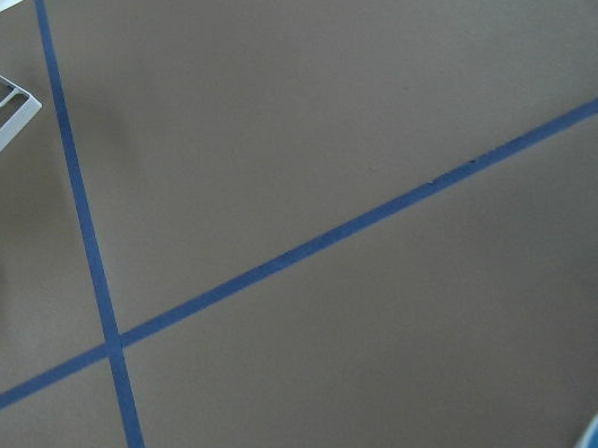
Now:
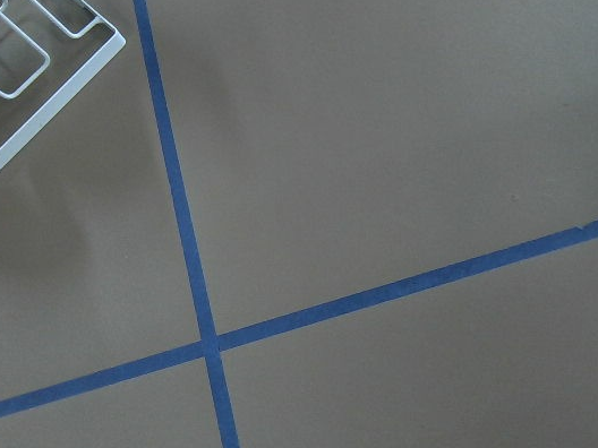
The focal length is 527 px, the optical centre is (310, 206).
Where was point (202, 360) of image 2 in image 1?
[106, 359]
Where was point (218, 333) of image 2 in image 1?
[120, 332]
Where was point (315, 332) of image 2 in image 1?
[207, 314]
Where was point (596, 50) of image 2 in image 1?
[428, 42]
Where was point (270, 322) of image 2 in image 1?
[166, 314]
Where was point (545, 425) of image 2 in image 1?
[419, 359]
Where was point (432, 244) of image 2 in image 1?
[305, 220]
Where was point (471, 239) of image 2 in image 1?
[339, 209]
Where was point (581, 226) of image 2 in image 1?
[432, 181]
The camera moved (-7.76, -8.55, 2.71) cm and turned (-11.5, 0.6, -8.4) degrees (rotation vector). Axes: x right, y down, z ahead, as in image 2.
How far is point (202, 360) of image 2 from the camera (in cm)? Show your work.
In image 1: (106, 359)
Lens distortion: small
With the camera's turn undone = (106, 359) rotated by (11.5, -0.6, 8.4) degrees = (94, 219)
Parallax in y = 219 - 360 = -141 px
Pixels from centre = 219 - 206 = 13 px
Depth = (focal length × move down - pixels from centre × move ahead) / parallax = (527 × (-8.55) - 13 × 2.71) / (-141) = (-4505.85 - 35.23) / (-141) = -4541.08 / (-141) = 32.2 cm
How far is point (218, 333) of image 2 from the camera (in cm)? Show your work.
In image 1: (120, 332)
Lens distortion: small
With the camera's turn undone = (120, 332) rotated by (11.5, -0.6, 8.4) degrees = (110, 196)
Parallax in y = 196 - 333 = -137 px
Pixels from centre = 196 - 206 = -10 px
Depth = (focal length × move down - pixels from centre × move ahead) / parallax = (527 × (-8.55) - (-10) × 2.71) / (-137) = (-4505.85 - (-27.1)) / (-137) = -4478.75 / (-137) = 32.7 cm
